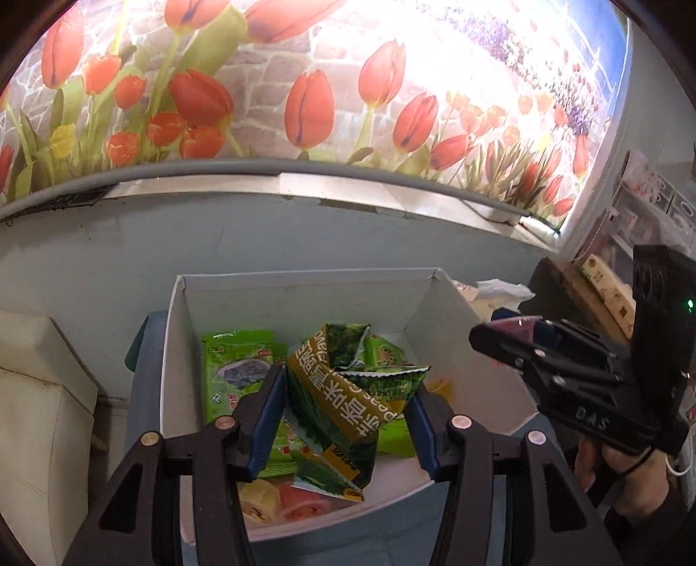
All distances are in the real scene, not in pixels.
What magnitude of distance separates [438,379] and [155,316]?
0.39m

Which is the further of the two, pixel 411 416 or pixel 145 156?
pixel 145 156

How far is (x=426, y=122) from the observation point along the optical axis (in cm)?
30.0

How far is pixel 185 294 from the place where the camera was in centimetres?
21.7

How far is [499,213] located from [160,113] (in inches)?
25.63

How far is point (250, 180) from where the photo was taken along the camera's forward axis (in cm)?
35.8

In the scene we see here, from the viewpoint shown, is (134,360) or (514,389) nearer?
(514,389)

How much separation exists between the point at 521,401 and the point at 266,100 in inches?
16.27

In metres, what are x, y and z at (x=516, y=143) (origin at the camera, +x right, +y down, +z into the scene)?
(0.317, -0.289, 0.351)

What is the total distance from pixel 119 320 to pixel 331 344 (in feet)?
1.74

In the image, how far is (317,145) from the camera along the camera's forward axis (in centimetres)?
29.3

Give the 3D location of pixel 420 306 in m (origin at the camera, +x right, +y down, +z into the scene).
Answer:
(0.102, 0.008, 0.346)

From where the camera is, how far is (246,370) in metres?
0.24

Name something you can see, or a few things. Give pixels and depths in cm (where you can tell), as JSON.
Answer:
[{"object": "ledge", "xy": [304, 183], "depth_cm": 38.8}, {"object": "pale cushioned seat", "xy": [39, 392]}, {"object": "open white box", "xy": [304, 301], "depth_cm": 27.2}]

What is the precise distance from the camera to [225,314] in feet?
0.81

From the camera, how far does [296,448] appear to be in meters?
0.22

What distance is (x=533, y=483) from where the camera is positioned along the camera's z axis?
4.5 centimetres

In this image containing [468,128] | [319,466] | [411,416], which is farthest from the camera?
[468,128]
